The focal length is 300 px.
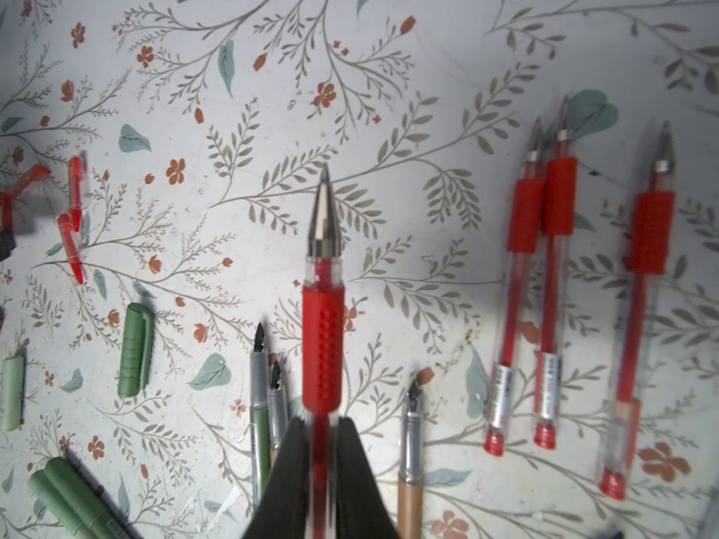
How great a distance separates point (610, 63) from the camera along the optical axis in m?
0.137

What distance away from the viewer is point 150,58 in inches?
7.45

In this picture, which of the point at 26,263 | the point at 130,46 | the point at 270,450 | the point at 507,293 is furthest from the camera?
the point at 26,263

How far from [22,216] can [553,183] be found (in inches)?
14.62

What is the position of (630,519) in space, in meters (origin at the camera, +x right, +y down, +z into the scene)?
(0.109, 0.094, 0.138)

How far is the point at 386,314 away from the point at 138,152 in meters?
0.196

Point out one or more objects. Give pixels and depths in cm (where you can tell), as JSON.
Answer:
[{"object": "table", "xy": [421, 70], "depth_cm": 15.3}, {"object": "bared red gel pen", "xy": [323, 336]}, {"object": "uncapped red pens", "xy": [556, 289], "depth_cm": 13.8}]

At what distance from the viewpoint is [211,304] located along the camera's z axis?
182 mm

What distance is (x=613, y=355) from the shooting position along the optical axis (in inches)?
5.45

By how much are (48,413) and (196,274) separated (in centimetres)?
18.2

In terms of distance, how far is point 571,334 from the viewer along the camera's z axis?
0.463 feet

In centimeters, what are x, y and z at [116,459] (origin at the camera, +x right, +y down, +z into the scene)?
(-17.5, 12.8, 20.1)

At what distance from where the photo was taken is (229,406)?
18.0 cm

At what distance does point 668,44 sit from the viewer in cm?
13.3

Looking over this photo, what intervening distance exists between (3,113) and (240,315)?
283mm

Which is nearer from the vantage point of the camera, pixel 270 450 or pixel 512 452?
pixel 512 452

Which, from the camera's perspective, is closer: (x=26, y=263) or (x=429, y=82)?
(x=429, y=82)

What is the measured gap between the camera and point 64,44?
0.207 m
